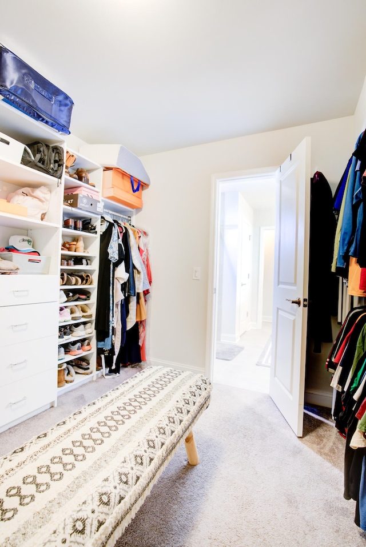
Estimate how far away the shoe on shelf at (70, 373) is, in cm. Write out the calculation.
Edges: (68, 364), (68, 383)
Real size ≈ 16.9 cm
Apparent size = 383 − 364 = 19 px
Focal length ≈ 250 px
Depth = focal length × real size ÷ apparent size = 250 × 16.9 ÷ 19 = 222.4 cm
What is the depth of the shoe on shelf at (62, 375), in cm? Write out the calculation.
Edges: (62, 363), (61, 387)
Real size ≈ 19.7 cm
Apparent size = √((62 − 61)² + (387 − 363)²) = 24 px
Depth = focal length × real size ÷ apparent size = 250 × 19.7 ÷ 24 = 205.2 cm
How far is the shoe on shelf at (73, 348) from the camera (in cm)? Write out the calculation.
Edges: (65, 351), (82, 351)
Real size ≈ 15.8 cm
Apparent size = 82 − 65 = 17 px
Depth = focal length × real size ÷ apparent size = 250 × 15.8 ÷ 17 = 232.4 cm
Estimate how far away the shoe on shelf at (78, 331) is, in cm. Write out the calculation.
Edges: (69, 330), (85, 330)
Real size ≈ 14.2 cm
Apparent size = 85 − 69 = 16 px
Depth = focal length × real size ÷ apparent size = 250 × 14.2 ÷ 16 = 221.9 cm
